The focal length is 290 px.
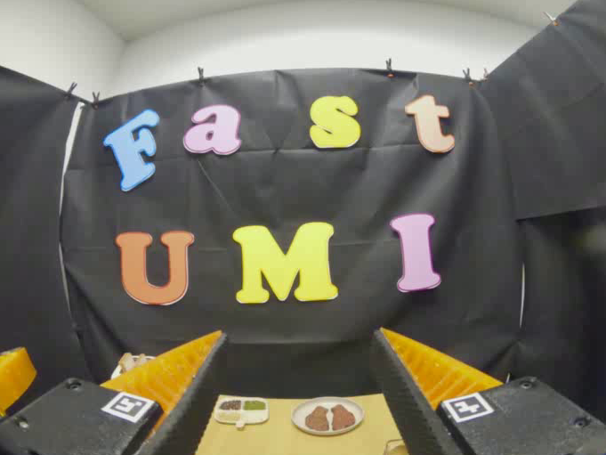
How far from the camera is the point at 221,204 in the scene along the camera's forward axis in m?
0.989

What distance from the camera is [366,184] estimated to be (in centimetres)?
101.0

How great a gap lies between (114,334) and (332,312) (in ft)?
2.753

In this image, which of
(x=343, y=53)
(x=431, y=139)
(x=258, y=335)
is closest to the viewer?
(x=258, y=335)

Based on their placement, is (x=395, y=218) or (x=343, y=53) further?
(x=343, y=53)

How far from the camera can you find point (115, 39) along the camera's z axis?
4.256 feet

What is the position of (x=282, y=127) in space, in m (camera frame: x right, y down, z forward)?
(-0.078, -0.432, 1.028)

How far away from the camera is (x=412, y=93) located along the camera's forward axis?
3.543 ft

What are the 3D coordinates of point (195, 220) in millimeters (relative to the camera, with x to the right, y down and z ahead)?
(-389, -28, 978)

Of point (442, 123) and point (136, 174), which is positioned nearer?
point (136, 174)

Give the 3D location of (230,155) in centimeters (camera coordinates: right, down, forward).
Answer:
(-27.2, -30.5, 100.9)

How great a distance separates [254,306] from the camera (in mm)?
935

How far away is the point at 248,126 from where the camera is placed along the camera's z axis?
1024 mm

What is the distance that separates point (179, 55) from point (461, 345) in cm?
230.5

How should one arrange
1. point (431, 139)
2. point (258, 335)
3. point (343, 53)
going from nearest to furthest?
point (258, 335) → point (431, 139) → point (343, 53)

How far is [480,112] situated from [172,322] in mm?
1643

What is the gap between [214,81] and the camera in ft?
3.405

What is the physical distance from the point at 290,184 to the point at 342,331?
61.3 centimetres

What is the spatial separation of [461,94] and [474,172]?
1.543ft

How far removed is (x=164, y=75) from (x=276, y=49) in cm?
70.8

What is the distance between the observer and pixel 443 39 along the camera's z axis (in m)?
1.363

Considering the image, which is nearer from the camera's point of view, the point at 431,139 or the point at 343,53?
the point at 431,139

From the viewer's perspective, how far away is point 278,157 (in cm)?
101.7
